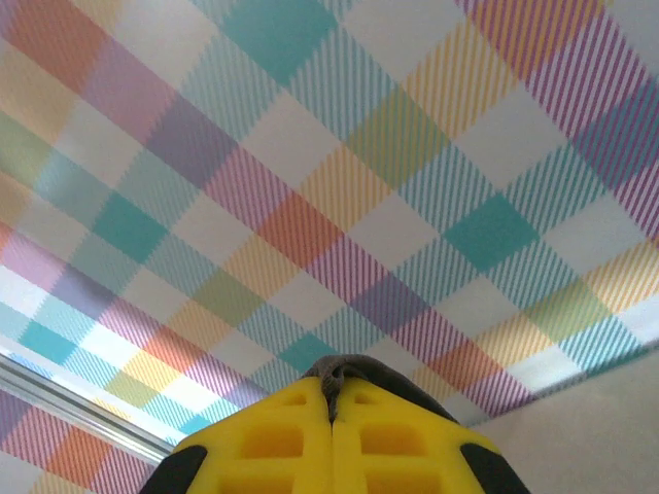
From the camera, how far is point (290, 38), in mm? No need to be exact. Roughly 410 mm.
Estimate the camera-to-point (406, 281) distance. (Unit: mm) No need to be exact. Roughly 565 mm.
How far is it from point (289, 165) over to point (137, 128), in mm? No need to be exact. Roughly 188 mm.
